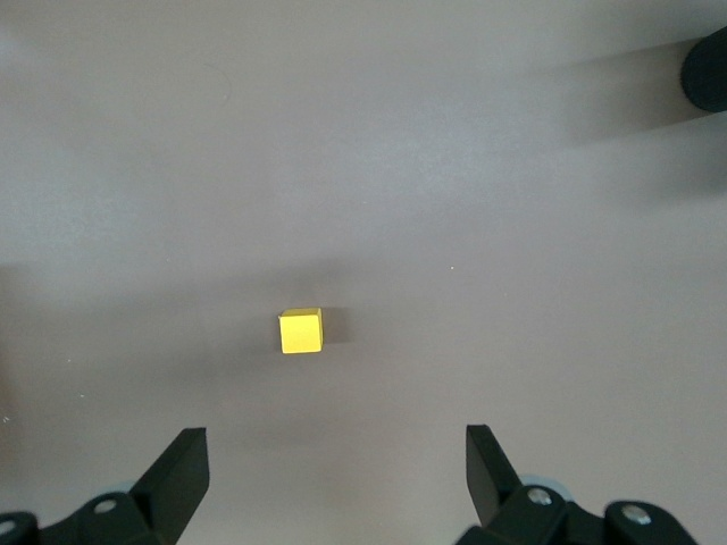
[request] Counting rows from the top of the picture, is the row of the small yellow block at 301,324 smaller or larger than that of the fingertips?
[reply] Smaller.
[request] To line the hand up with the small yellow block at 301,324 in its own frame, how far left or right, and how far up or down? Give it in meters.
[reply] Left 0.068 meters, down 0.049 meters.
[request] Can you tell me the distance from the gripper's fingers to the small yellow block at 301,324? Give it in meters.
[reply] 0.403 meters.
